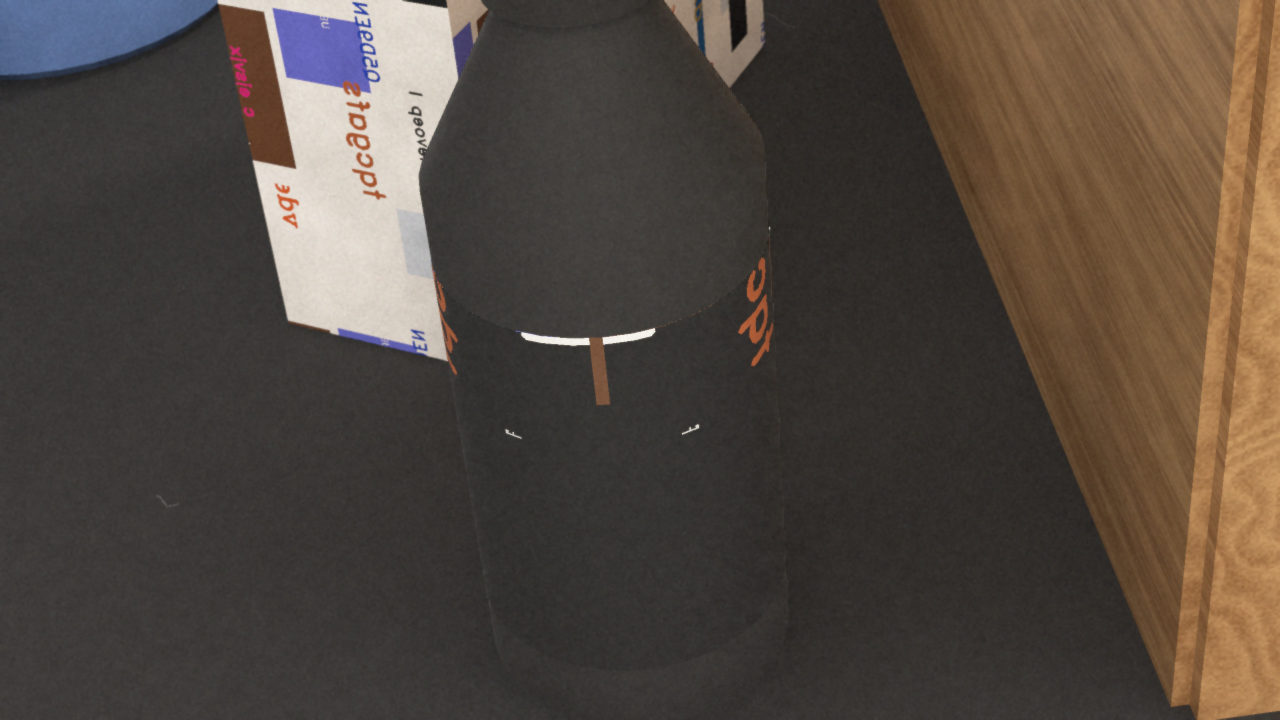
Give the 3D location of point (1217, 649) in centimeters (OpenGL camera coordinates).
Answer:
(10.3, -5.2, -39.7)

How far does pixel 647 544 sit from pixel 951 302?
15.0cm

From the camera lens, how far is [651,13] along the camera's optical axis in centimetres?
35.2

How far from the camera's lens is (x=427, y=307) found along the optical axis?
503 mm

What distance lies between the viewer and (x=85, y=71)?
632 millimetres

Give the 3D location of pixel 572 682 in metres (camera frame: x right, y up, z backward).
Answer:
(-0.013, -0.060, -0.414)

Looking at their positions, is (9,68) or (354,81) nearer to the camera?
(354,81)

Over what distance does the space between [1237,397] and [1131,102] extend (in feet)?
0.187

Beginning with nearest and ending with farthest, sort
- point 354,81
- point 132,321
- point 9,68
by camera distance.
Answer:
point 354,81
point 132,321
point 9,68

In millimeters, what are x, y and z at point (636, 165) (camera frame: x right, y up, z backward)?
(-1, 31, -351)

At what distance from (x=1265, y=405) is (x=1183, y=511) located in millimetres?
31

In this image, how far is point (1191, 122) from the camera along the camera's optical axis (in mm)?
351

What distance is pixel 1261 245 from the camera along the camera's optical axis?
1.124ft

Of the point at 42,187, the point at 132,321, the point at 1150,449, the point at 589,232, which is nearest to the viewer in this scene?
the point at 589,232

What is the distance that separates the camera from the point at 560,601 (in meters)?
0.401

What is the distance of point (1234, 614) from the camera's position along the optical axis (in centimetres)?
39.2

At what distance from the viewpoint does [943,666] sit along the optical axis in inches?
16.68

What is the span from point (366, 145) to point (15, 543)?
113 mm

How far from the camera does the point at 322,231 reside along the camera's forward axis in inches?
19.79

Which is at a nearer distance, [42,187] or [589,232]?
[589,232]

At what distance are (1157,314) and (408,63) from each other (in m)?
0.166
